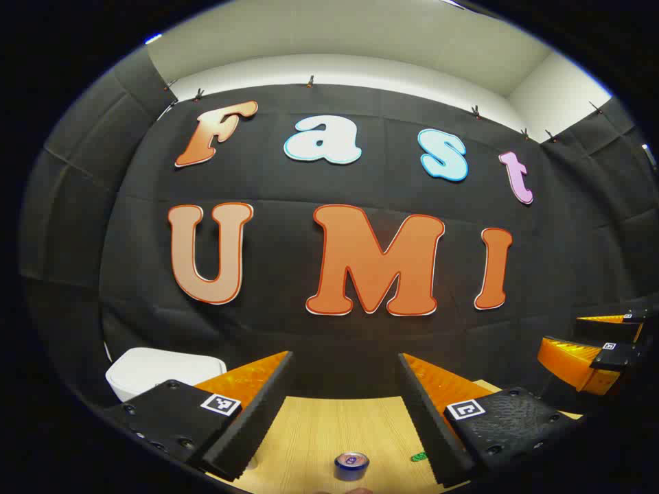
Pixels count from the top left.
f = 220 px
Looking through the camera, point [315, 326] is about 58.2 cm away.
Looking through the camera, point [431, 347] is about 56.2 cm away.
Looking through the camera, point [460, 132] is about 67.5 cm away.
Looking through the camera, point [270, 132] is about 67.6 cm away.
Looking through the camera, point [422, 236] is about 59.1 cm away.
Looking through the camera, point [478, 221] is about 60.3 cm away.
